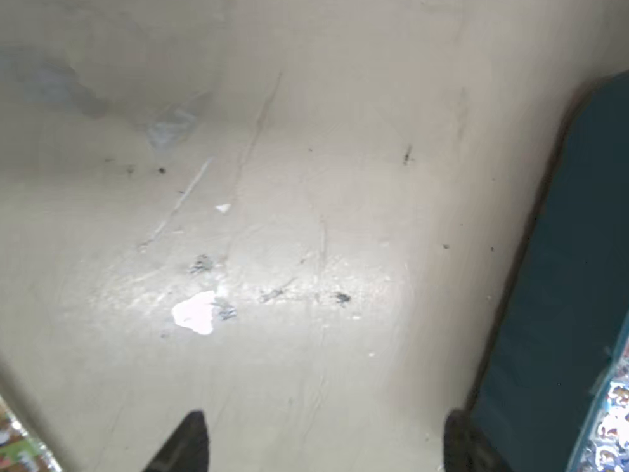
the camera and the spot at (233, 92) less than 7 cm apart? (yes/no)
no
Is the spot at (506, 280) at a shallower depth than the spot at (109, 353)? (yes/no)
no
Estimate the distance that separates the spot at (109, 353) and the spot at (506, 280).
Somewhere around 18.8 cm.
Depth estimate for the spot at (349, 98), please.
About 16.9 cm from the camera.
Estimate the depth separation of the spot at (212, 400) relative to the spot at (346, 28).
About 3.5 cm.
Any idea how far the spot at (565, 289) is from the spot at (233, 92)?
My estimate is 16.2 cm.
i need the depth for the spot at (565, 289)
I'd estimate 18.8 cm.
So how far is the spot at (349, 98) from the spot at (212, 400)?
Close to 13.4 cm.
